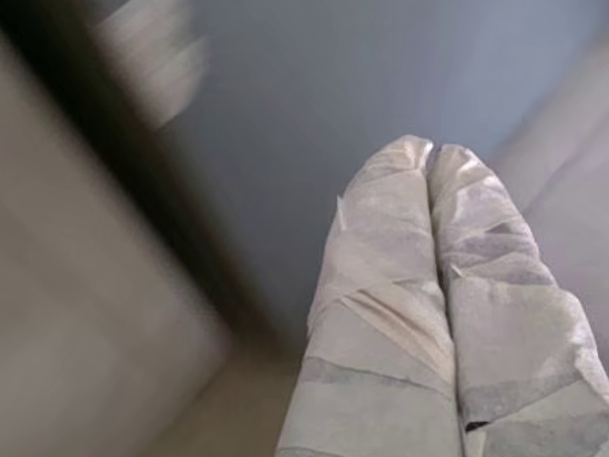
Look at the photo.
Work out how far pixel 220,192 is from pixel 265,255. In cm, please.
About 12.2 cm, straight-line.

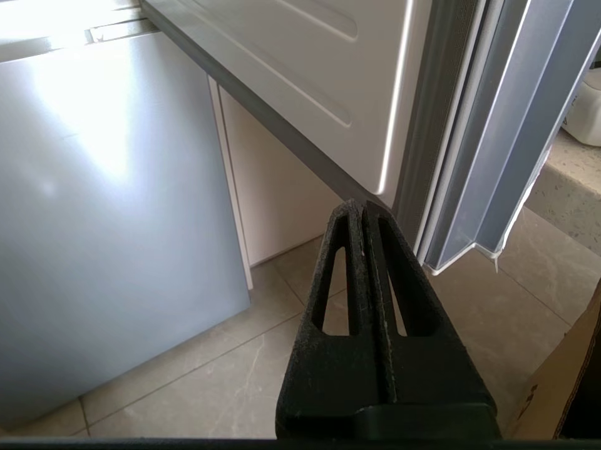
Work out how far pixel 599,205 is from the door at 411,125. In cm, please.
About 14.3 cm, straight-line.

